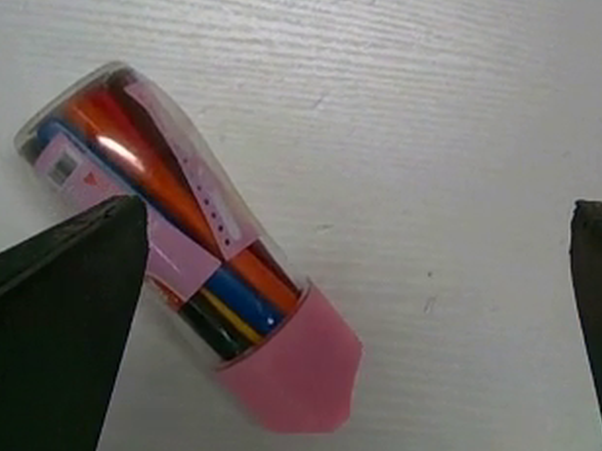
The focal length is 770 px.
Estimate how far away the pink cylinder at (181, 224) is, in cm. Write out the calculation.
Real span ≈ 13.2 cm
Edges: (64, 91), (349, 415)
Span in the image = sqrt((349 - 64)^2 + (415 - 91)^2) = 432 px
Distance = focal length * real span / span in the image = 770 * 13.2 / 432 = 23.5 cm
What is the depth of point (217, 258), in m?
0.228
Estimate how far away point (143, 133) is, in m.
0.223
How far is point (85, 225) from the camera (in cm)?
12.5
